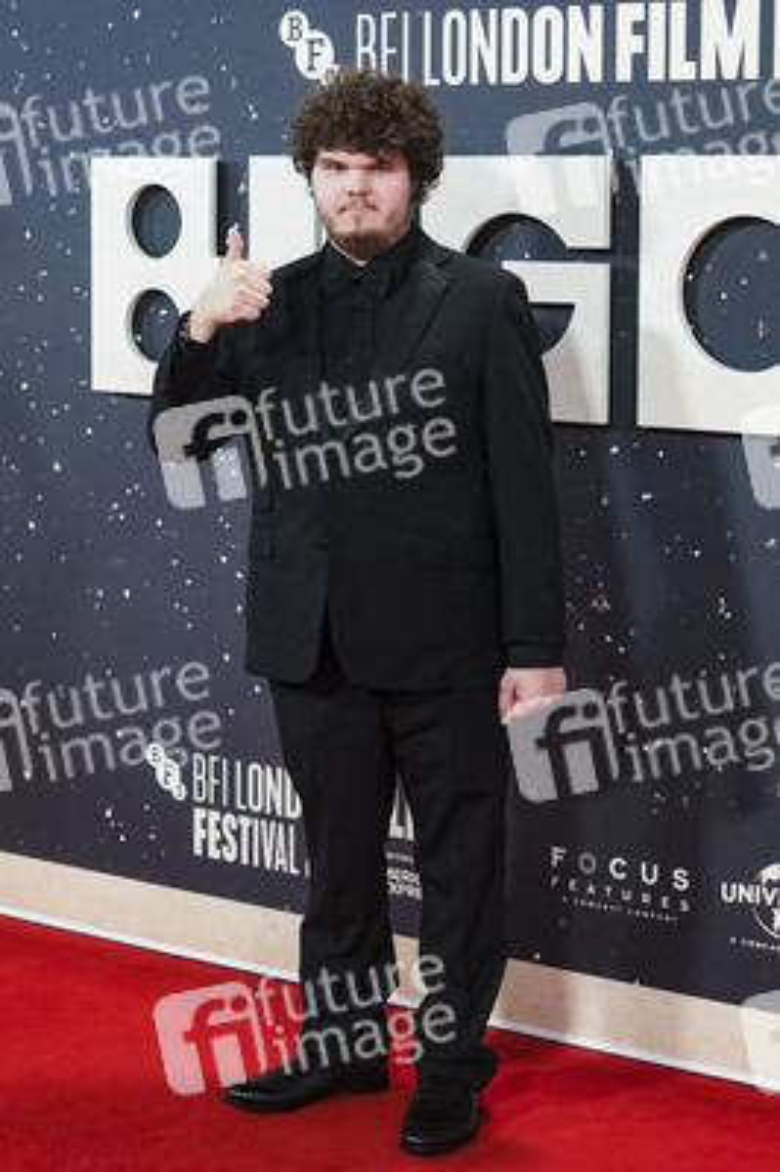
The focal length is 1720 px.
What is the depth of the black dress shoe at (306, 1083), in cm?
314.9
